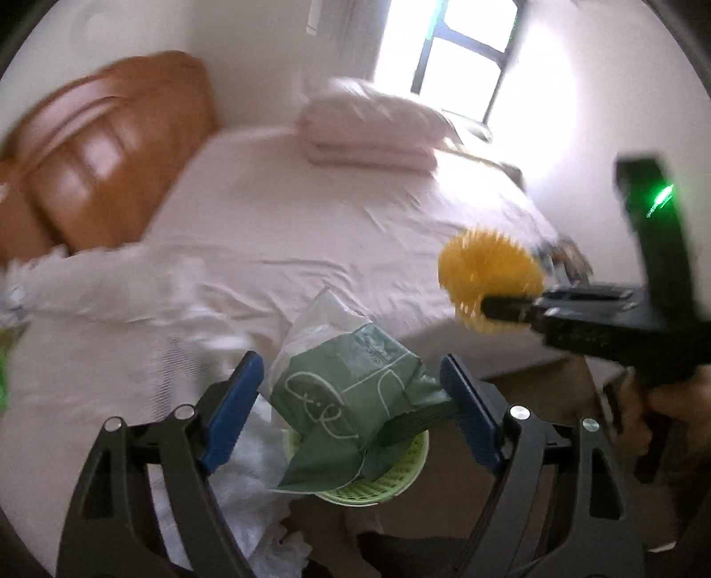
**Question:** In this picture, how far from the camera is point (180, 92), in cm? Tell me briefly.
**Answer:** Seen from the camera, point (180, 92) lies at a depth of 78.7 centimeters.

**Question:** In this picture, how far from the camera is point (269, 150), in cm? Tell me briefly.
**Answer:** Seen from the camera, point (269, 150) lies at a depth of 114.4 centimeters.

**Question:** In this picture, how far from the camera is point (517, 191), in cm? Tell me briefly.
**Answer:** Seen from the camera, point (517, 191) lies at a depth of 144.2 centimeters.

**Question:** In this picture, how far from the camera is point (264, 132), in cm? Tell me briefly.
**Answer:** Seen from the camera, point (264, 132) lies at a depth of 130.2 centimeters.

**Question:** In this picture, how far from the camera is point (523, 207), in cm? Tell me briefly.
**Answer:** Seen from the camera, point (523, 207) lies at a depth of 129.6 centimeters.

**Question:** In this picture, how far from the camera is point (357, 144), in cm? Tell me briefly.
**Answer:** Seen from the camera, point (357, 144) lies at a depth of 105.8 centimeters.

